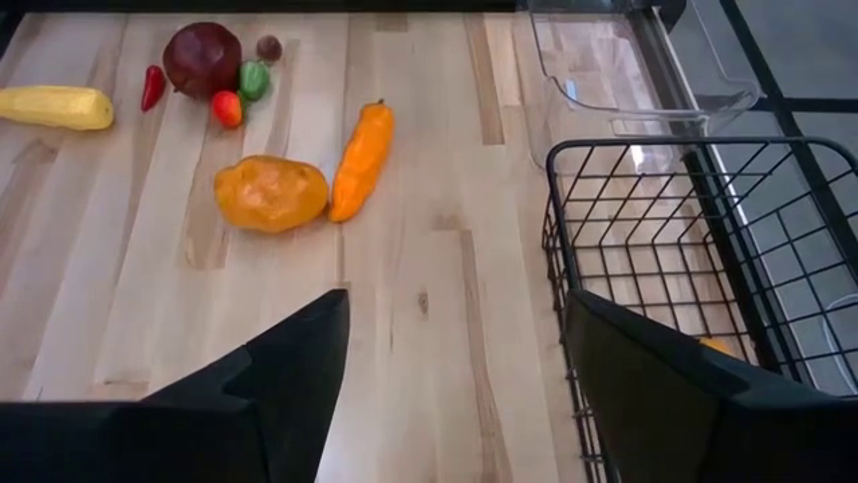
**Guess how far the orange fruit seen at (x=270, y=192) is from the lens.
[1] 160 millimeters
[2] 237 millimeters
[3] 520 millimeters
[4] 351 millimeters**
[4]

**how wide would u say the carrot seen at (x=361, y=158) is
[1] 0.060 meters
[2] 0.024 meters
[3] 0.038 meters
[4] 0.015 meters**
[3]

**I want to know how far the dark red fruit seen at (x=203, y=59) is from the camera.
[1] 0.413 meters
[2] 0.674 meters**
[1]

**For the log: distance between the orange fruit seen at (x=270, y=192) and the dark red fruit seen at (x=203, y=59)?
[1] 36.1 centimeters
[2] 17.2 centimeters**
[2]

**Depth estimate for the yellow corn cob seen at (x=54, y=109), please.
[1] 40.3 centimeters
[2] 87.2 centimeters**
[1]

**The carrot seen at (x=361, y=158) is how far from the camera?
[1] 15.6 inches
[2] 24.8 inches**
[1]

